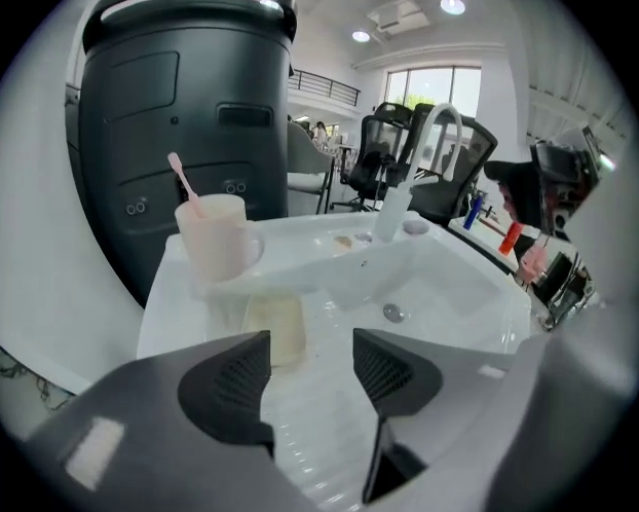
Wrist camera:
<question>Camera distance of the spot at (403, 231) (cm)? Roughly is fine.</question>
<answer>Approximately 40 cm</answer>
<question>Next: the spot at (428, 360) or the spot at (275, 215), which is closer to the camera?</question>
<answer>The spot at (428, 360)</answer>
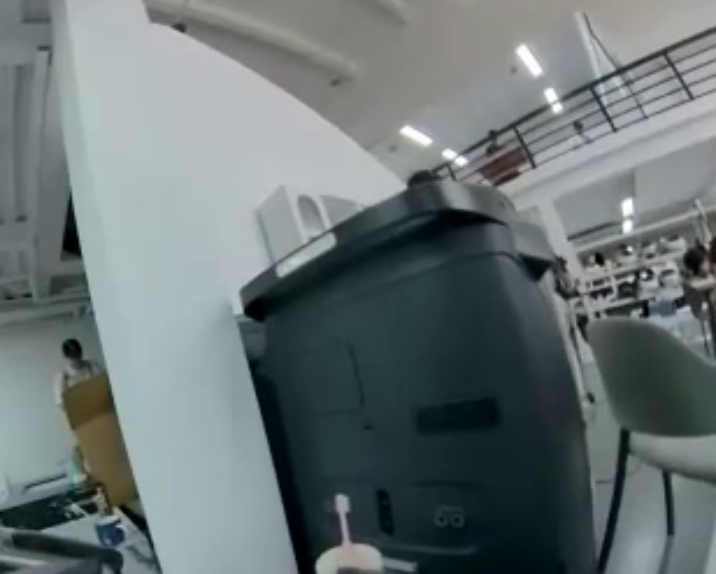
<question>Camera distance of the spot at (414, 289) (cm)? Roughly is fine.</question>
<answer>Approximately 55 cm</answer>
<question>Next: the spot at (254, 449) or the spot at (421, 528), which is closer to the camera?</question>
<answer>The spot at (421, 528)</answer>
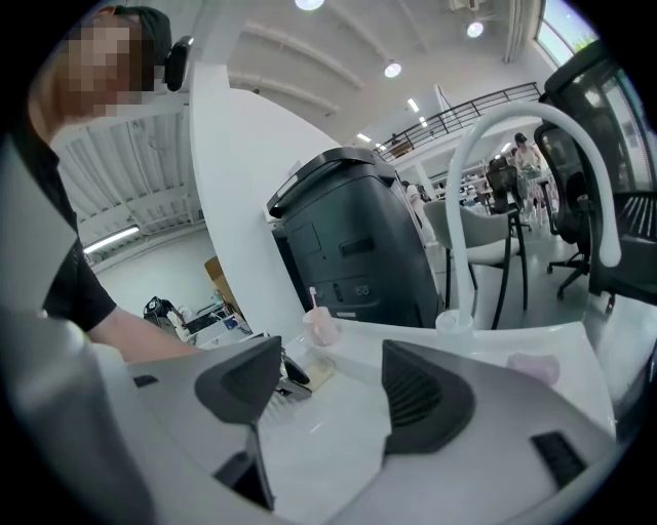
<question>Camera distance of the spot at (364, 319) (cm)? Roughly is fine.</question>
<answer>Approximately 58 cm</answer>
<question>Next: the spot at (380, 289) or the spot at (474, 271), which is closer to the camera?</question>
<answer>The spot at (380, 289)</answer>
